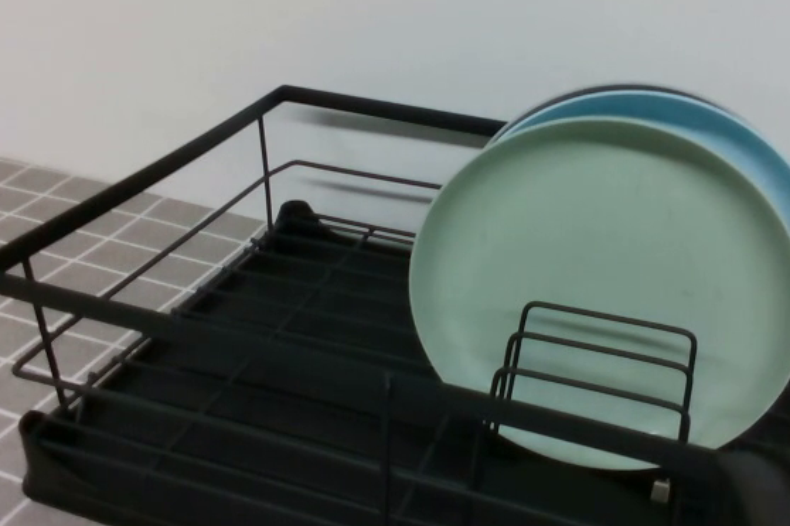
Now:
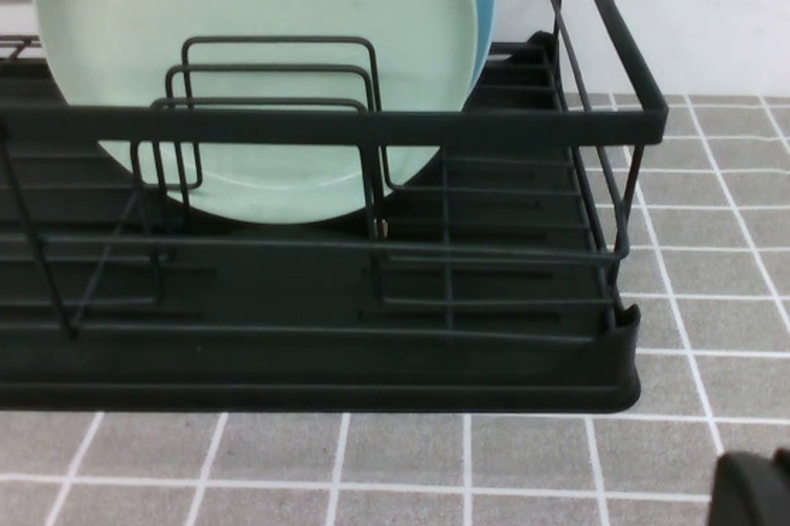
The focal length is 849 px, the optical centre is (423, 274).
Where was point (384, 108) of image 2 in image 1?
[691, 383]
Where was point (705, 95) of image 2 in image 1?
out of view
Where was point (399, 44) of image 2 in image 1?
[721, 334]
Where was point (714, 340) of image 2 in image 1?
out of view
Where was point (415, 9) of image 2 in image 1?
[744, 308]
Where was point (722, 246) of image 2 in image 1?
out of view
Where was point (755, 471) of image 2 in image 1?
on the gripper
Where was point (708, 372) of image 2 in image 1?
out of view
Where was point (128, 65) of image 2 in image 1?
[470, 305]
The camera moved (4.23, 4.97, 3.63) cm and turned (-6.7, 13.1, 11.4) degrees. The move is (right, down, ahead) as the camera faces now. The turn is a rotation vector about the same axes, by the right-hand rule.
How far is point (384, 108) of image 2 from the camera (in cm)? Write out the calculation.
In image 1: (691, 383)
Lens distortion: small
Corrected for the turn = (691, 383) rotated by (6.7, -13.1, -11.4) degrees = (494, 247)
Shift in y = 247 - 108 = 139 px
Pixels from centre = 247 - 274 = -27 px
Depth = (focal length * move down - pixels from centre * move ahead) / shift = (849 * 4.97 - (-27) * 3.63) / 139 = (4219.53 - (-98.01)) / 139 = 4317.54 / 139 = 31.1 cm
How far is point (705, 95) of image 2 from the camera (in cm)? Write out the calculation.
In image 1: out of view, so can't triangulate
Estimated depth ~ 43.9 cm
